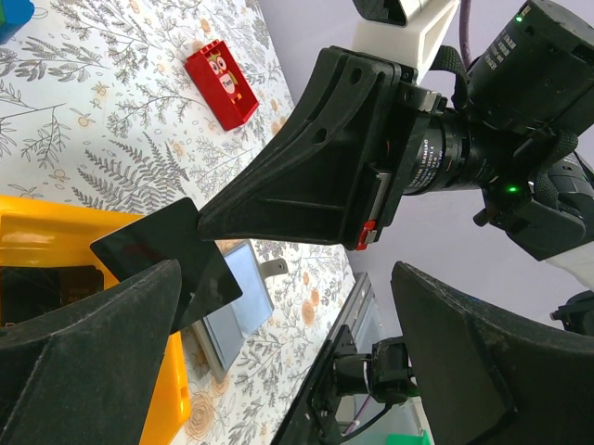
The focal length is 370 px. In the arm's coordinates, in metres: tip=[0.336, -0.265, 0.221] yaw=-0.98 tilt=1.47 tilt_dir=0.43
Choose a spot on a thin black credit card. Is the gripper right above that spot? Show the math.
Thin black credit card: at (153, 243)
Going straight down, the gripper lands at: (27, 327)
Offset right in the picture: about -0.013 m, ignoring height (the point only appears right of the landing spot because of the viewpoint)
Offset up in the picture: about 0.024 m
Picture right, in the arm's axes = (cos(yaw), sin(yaw)) = (cos(-0.98), sin(-0.98)) = (0.557, -0.830)
Picture up, in the arm's axes = (-sin(yaw), cos(yaw)) = (0.830, 0.557)
Move = offset right * picture right + offset up * picture up = -0.013 * (0.557, -0.830) + 0.024 * (0.830, 0.557) = (0.013, 0.024) m
Goal = tip + move = (0.336, -0.265) + (0.013, 0.024) = (0.349, -0.241) m
Distance to move = sqrt(0.013^2 + 0.024^2) = 0.027 m
Lined up (within 0.02 m)? 0.027 >= 0.02, so no
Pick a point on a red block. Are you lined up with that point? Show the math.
Red block: at (222, 85)
Going straight down, the gripper lands at: (27, 327)
Offset right in the picture: about 0.101 m
Offset up in the picture: about 0.314 m
Picture right, in the arm's axes = (cos(yaw), sin(yaw)) = (cos(-0.98), sin(-0.98)) = (0.557, -0.830)
Picture up, in the arm's axes = (-sin(yaw), cos(yaw)) = (0.830, 0.557)
Move = offset right * picture right + offset up * picture up = 0.101 * (0.557, -0.830) + 0.314 * (0.830, 0.557) = (0.317, 0.091) m
Goal = tip + move = (0.336, -0.265) + (0.317, 0.091) = (0.653, -0.174) m
Distance to move = sqrt(0.317^2 + 0.091^2) = 0.330 m
Lined up (within 0.02 m)? 0.330 >= 0.02, so no
